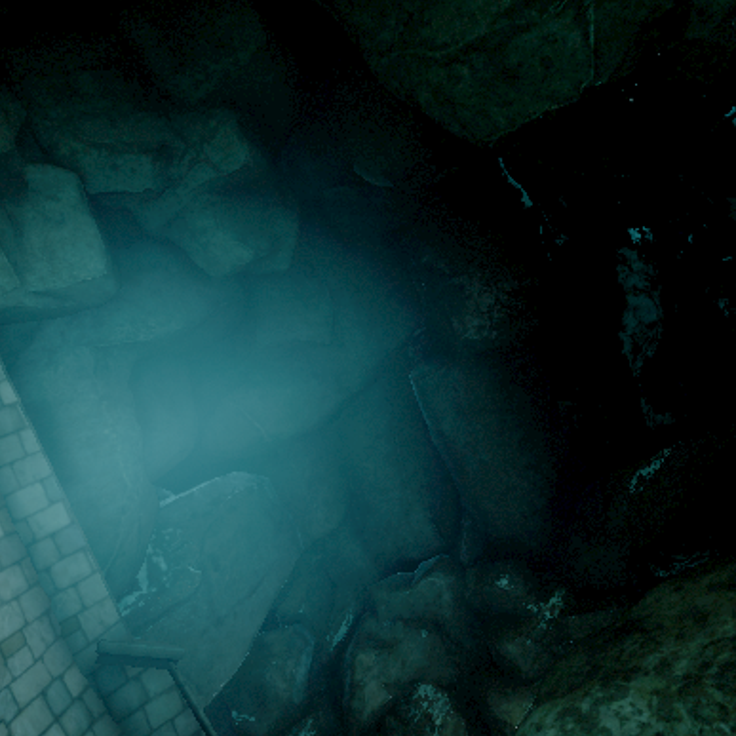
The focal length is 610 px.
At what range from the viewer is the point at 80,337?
29.6 feet

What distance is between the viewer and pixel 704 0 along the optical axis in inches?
218

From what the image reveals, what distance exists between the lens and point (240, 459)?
15.5 metres

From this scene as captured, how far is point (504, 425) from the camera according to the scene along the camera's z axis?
1560 cm

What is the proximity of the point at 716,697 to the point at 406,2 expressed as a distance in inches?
327

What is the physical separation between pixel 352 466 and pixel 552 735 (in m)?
9.75

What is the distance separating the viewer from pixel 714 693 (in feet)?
19.1

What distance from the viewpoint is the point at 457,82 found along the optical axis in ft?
25.2

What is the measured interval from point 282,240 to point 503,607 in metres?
10.5

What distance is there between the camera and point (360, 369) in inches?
572

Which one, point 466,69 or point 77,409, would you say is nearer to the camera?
point 466,69

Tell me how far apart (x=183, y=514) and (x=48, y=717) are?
5836 mm

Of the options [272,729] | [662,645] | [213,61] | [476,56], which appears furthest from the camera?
[272,729]

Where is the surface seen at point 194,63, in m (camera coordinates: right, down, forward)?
(-2.53, -4.48, 8.70)

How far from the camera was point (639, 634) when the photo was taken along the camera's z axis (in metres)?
7.23

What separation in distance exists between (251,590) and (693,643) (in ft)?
29.3

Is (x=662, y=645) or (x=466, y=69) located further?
(x=466, y=69)

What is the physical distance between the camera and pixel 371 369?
14.8 metres

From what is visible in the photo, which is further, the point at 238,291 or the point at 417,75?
the point at 238,291

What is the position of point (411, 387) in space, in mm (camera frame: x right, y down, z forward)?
(1159, 446, 16161)

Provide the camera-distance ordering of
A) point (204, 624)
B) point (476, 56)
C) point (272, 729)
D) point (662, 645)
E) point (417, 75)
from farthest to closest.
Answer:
point (272, 729)
point (204, 624)
point (417, 75)
point (476, 56)
point (662, 645)

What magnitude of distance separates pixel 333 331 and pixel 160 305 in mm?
4615

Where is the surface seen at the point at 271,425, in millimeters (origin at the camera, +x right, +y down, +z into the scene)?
(-2237, 1264, 14128)
